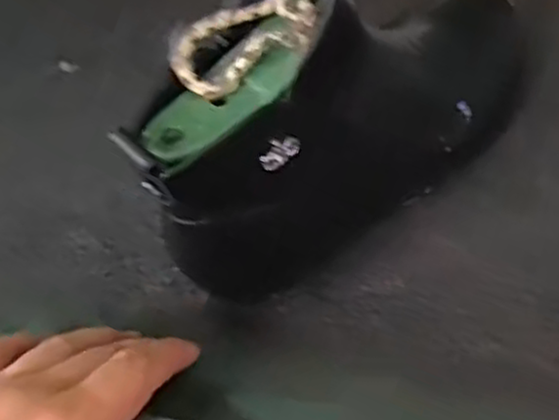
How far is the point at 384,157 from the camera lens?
1.272 ft

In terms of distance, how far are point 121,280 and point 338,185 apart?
128 mm

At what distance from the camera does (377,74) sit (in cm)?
36.5

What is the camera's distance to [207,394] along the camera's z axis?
0.36 meters

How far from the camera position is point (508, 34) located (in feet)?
1.45

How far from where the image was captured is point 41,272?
0.43 m

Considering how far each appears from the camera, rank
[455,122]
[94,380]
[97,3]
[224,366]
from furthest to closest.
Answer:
[97,3], [455,122], [224,366], [94,380]

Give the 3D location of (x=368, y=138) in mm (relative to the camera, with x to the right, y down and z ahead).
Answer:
(43, -35, 376)

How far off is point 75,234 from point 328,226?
14.4 cm

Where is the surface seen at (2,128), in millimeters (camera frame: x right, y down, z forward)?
(-162, -48, 473)

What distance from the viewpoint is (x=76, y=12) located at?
60.3 centimetres

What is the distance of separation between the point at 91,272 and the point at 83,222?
0.113 ft

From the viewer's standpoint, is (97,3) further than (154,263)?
Yes

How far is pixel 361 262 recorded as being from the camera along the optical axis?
403 mm

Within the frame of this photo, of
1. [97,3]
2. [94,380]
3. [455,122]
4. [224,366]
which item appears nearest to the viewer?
[94,380]

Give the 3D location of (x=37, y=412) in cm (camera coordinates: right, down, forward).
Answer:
(-8.7, 7.3, 29.3)

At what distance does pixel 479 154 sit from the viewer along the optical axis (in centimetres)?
43.2

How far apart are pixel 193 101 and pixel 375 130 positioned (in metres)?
0.10

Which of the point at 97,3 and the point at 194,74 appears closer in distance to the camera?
the point at 194,74

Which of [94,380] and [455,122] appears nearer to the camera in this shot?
[94,380]

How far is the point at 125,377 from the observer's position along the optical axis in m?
0.32

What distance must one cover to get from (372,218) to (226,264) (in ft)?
0.28

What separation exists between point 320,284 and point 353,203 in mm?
44
